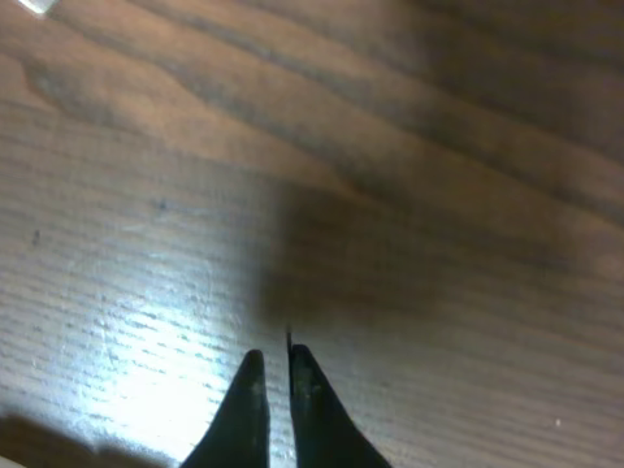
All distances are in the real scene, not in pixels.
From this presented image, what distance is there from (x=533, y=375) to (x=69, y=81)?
155 mm

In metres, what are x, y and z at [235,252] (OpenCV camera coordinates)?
(-0.022, 0.005, 0.118)

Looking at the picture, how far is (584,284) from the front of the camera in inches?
4.90

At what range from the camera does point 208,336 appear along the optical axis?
0.391 ft

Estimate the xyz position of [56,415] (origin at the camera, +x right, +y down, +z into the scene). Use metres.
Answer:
(-0.076, 0.054, 0.118)

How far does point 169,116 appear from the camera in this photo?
0.114m

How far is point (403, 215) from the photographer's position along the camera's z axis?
0.120 meters

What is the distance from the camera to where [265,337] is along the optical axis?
0.120 metres

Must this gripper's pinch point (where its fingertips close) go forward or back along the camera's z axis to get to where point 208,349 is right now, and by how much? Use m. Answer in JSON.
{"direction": "forward", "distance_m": 0.025}

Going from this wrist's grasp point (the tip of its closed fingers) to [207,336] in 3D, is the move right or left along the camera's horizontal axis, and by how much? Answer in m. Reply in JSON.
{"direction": "left", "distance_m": 0.020}

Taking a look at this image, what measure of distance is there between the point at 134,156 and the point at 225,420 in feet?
0.264

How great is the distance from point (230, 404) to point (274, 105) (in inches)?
3.13

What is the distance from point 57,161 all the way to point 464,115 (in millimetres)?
115

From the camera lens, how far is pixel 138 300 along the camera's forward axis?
4.62 inches

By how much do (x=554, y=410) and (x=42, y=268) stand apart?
0.152m

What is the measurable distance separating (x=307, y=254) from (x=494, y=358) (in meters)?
0.060

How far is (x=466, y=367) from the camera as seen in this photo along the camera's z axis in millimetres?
124

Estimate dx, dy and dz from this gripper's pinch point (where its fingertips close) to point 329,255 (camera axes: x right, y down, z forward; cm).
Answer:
(1.5, -2.8, 2.5)

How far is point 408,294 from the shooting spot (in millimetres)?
122

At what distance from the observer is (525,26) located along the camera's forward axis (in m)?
0.119

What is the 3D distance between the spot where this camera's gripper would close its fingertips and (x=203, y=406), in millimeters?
37

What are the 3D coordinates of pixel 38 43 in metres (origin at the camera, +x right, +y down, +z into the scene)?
(-0.077, -0.054, 0.111)
